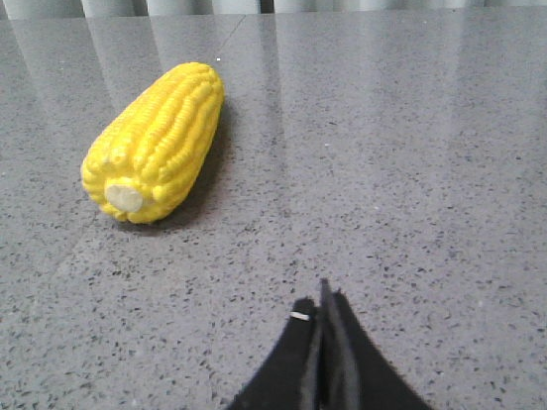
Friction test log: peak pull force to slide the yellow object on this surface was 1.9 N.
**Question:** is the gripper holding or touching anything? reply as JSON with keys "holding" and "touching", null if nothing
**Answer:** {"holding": null, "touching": null}

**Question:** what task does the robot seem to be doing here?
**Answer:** It's unclear from one frame, but it may be about to pick up the yellow corn-like object.

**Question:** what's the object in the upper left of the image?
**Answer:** It looks like a yellow ear of corn, probably a toy one.

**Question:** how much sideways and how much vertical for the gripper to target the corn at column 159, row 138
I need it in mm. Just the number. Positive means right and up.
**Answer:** [-79, 16]

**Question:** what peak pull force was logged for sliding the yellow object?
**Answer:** The logged peak pull force was 1.9 N.

